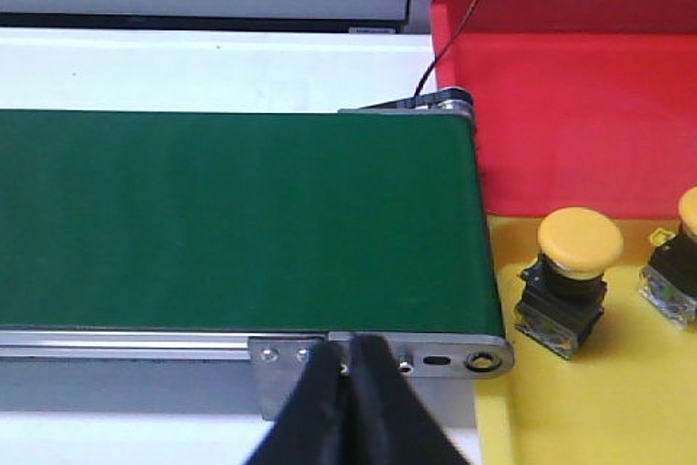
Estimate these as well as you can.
Q1. In camera depth, does carrying the yellow button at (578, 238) to the red plastic tray at (625, 94) take it farther from the lens or closer to the lens?
(a) closer
(b) farther
A1. (b)

Q2. To reach where the red plastic tray at (625, 94) sits, must the yellow plastic tray at (660, 448) move closer to the camera or farther from the camera?
(a) farther
(b) closer
A2. (a)

Q3. In the robot's view, is the yellow button narrower than 0.061m?
(a) No
(b) Yes
A3. (b)

Q4. Tell me whether the red plastic tray at (625, 94) needs to go down or up in the image to reach the yellow plastic tray at (660, 448).
(a) up
(b) down
A4. (b)

Q5. If the yellow button were slid to the red plastic tray at (625, 94), which way would it move in the image, down or up?
(a) down
(b) up
A5. (b)

Q6. left or right: which way should the yellow button move to be centred horizontally in the shot?
(a) right
(b) left
A6. (b)

